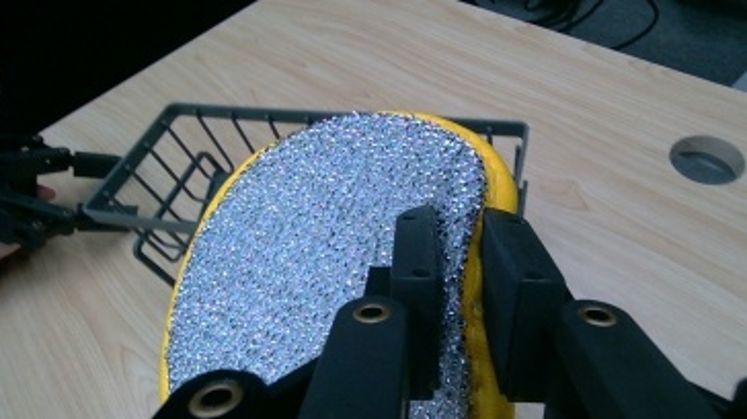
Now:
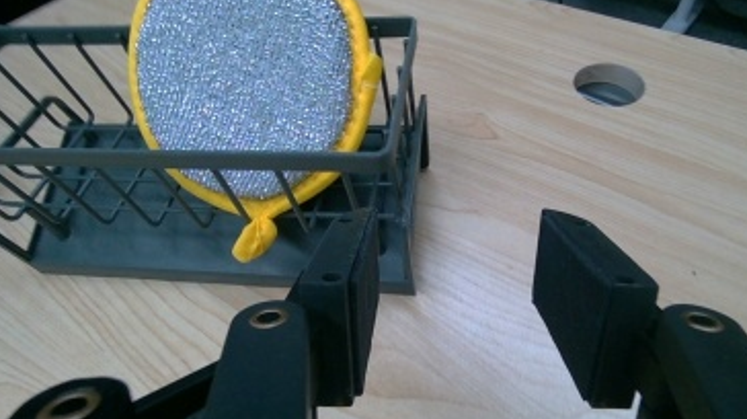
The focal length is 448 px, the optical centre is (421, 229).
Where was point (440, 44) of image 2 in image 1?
[536, 103]
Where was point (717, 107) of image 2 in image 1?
out of view
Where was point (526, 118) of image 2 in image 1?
[618, 190]
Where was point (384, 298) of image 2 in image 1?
hidden
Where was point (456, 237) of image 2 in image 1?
hidden
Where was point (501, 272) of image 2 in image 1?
hidden
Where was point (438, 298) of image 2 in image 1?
hidden
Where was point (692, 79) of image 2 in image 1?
out of view
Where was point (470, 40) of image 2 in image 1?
[567, 100]
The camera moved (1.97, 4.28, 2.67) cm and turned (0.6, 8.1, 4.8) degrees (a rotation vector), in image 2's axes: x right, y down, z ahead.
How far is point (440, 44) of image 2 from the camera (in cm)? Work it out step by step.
Same point in image 1: (536, 103)
Lens distortion: small
Corrected for the turn = (536, 103) rotated by (-0.6, -8.1, -4.8) degrees = (460, 105)
Parallax in y = 105 − 44 = 61 px
Pixels from centre = 105 − 229 = -124 px
Depth = (focal length × move down − pixels from centre × move ahead) ÷ parallax = (448 × 4.28 − (-124) × 2.67) ÷ 61 = (1917.44 − (-331.08)) ÷ 61 = 2248.52 ÷ 61 = 36.9 cm
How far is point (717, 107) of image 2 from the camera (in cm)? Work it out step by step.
Same point in image 1: out of view, so can't triangulate
Estimated depth ≈ 30.2 cm
